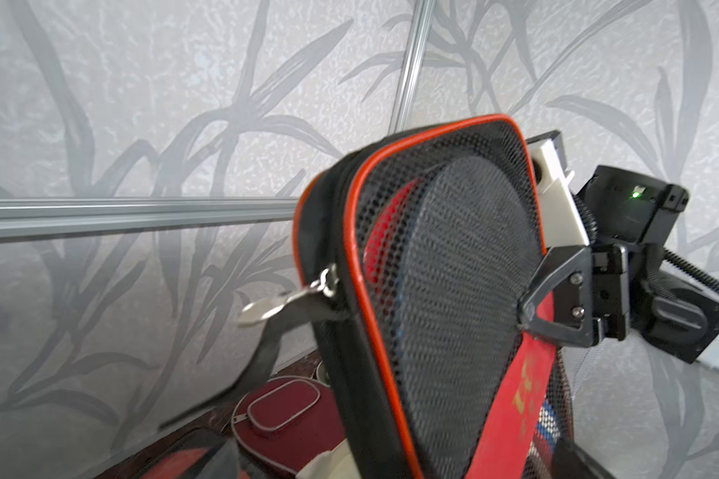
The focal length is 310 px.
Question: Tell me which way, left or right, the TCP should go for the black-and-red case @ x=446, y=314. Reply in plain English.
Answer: Right, I think.

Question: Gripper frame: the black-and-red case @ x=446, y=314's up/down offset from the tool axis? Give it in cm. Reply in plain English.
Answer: Offset is 1.8 cm up.

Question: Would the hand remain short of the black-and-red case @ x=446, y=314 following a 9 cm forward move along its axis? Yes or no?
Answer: No.

